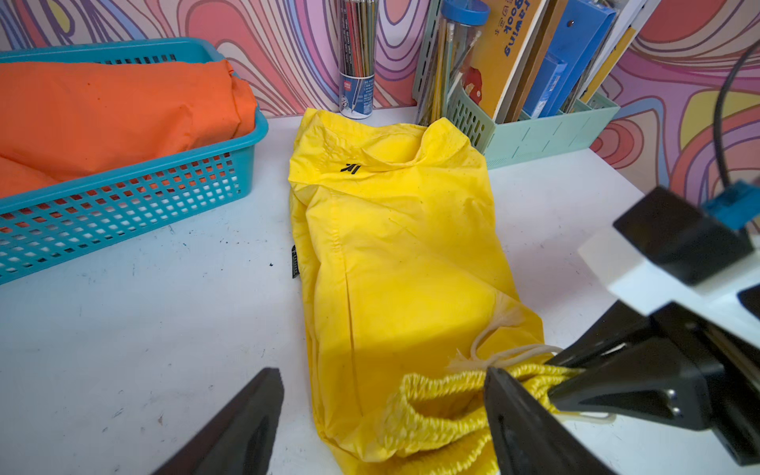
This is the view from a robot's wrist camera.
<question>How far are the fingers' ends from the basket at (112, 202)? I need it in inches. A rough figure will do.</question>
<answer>13 inches</answer>
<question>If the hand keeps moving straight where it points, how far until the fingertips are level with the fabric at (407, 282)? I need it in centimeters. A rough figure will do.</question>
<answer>18 centimeters</answer>
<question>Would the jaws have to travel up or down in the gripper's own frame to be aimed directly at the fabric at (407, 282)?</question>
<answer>down</answer>
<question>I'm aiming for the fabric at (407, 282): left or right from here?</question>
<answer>right</answer>
